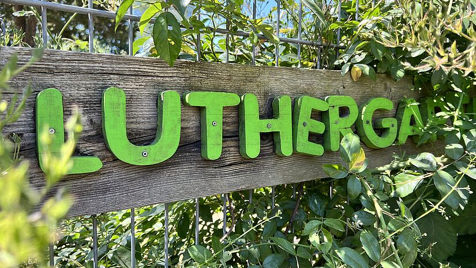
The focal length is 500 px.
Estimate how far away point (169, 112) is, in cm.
86.8
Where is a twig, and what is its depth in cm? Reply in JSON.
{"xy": [295, 207], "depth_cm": 109.9}
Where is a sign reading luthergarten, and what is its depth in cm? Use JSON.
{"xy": [249, 124], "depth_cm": 96.0}
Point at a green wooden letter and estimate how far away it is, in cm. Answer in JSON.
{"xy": [57, 132], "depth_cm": 76.9}
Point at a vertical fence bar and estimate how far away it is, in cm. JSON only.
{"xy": [133, 212], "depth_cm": 88.6}
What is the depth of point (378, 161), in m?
1.18
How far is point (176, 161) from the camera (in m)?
0.90
